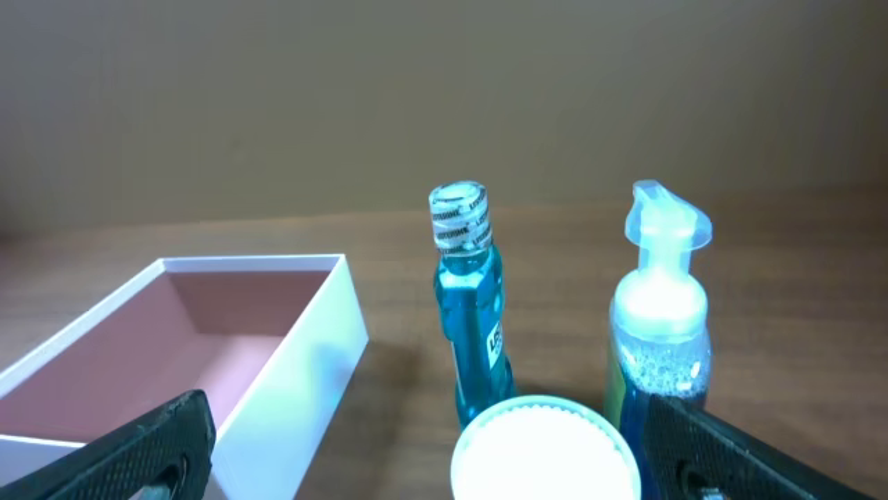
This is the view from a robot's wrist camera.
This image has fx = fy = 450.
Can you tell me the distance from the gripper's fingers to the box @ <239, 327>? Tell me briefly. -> Estimated at 40.1 cm.
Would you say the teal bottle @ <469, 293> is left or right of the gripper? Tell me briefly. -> Right!
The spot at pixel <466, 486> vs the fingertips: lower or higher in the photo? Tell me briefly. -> In the photo, the spot at pixel <466, 486> appears lower than the fingertips.
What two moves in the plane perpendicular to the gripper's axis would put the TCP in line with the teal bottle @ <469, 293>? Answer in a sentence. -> The gripper should go 1.5 cm to the right and 4.7 cm down.
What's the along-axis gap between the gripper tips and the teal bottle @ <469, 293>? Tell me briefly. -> Close to 13.1 cm.
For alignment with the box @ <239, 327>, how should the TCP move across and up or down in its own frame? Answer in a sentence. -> To line the gripper up with the box @ <239, 327> in its own frame, it should move 19.9 cm to the left and 18.2 cm down.
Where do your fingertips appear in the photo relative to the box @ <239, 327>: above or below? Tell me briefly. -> In the photo, the fingertips are below the box @ <239, 327>.
